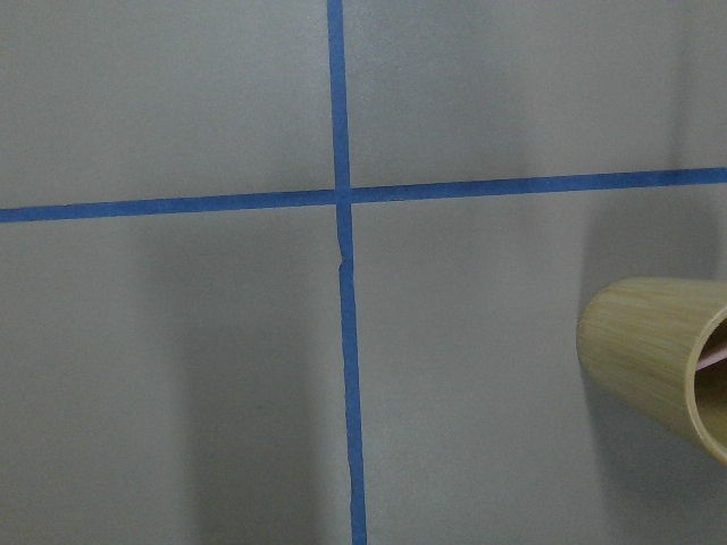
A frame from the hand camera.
* **3D distance between pixel <292, 412> and pixel <477, 284> (cm):** 15.0
* **depth to pixel <94, 90> (cm):** 35.0
* **lens-to-pixel <292, 412> distance (cm):** 35.3
* **pixel <477, 284> distance to camera (cm):** 34.5
* **distance from camera to pixel <402, 359> (cm):** 34.9
* **pixel <487, 50> distance from lens (cm):** 33.9
